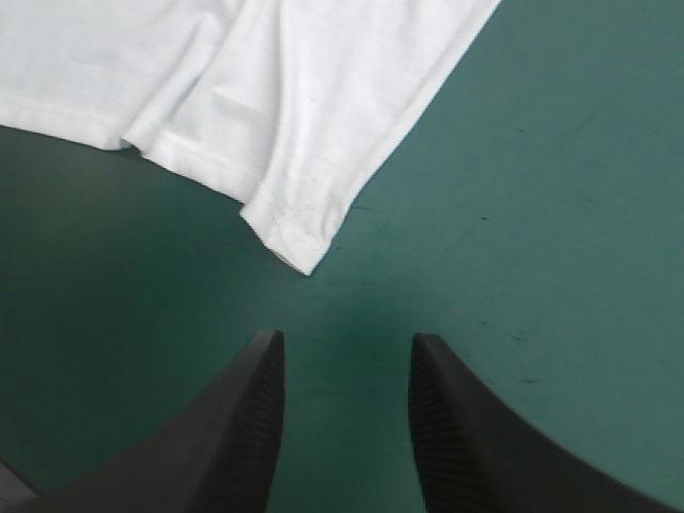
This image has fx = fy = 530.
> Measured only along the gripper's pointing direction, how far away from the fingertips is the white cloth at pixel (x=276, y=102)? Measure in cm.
22.0 cm
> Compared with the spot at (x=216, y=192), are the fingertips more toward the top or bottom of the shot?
Bottom
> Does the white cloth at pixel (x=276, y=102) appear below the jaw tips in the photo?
No
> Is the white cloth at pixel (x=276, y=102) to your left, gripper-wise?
Yes
